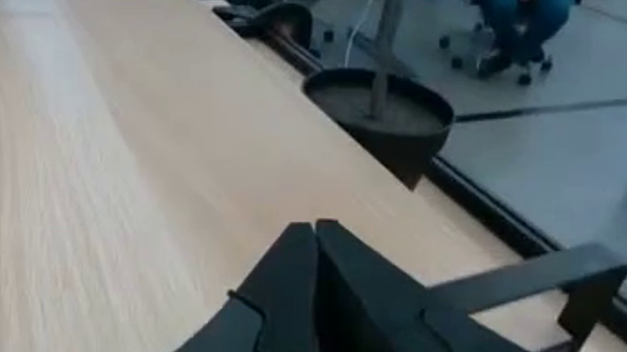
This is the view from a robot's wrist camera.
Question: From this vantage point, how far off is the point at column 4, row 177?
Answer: Approximately 20 centimeters.

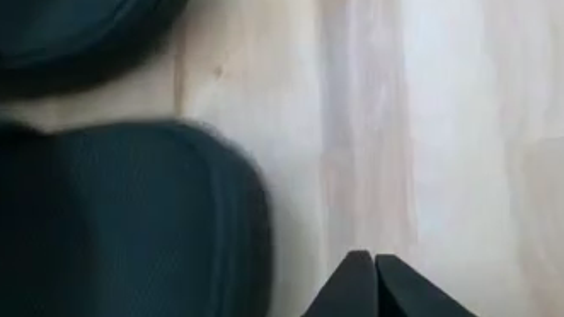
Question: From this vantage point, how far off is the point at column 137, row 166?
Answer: Approximately 13 centimeters.

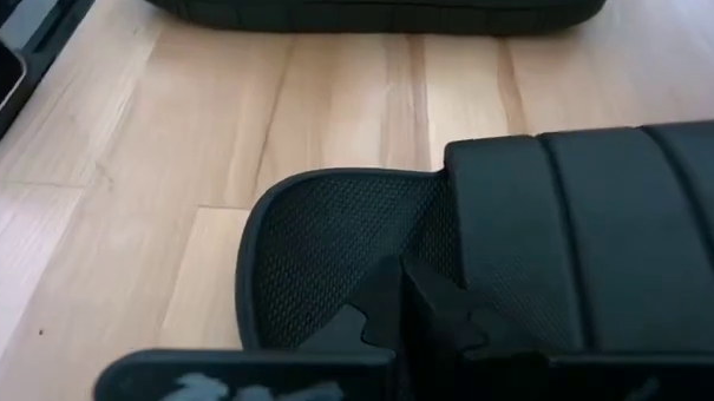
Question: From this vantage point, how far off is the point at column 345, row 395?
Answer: Approximately 3 centimeters.

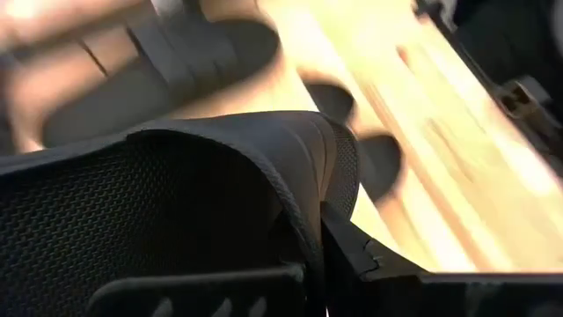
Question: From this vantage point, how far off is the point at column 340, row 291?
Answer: Approximately 7 centimeters.

